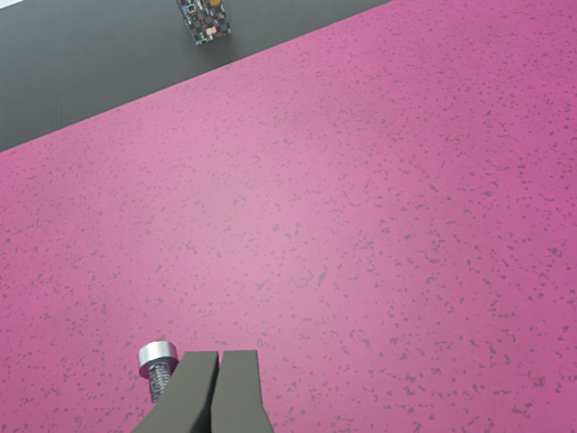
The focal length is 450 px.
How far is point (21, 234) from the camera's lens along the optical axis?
195 mm

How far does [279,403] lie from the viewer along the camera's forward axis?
0.123 meters

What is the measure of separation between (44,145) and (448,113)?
0.204 meters

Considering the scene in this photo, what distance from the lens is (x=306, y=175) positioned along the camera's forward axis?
18.2 cm

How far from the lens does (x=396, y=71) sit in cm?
21.8

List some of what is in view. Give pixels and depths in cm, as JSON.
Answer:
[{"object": "bolt", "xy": [157, 364], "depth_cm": 12.9}]

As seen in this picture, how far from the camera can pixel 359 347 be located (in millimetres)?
128

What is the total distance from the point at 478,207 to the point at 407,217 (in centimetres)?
2.4

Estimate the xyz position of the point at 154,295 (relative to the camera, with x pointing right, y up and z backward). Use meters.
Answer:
(-0.047, -0.027, -0.157)

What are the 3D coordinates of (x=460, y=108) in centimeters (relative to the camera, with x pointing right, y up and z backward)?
(7.2, 4.5, -18.9)

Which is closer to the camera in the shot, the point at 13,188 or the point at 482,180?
the point at 482,180

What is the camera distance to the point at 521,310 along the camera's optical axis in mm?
126

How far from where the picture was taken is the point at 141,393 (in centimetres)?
13.3

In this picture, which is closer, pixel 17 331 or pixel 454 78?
pixel 17 331

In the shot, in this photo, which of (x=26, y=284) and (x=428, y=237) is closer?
(x=428, y=237)

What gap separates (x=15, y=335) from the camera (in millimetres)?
158

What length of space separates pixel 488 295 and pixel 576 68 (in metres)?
0.123

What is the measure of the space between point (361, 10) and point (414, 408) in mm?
2544
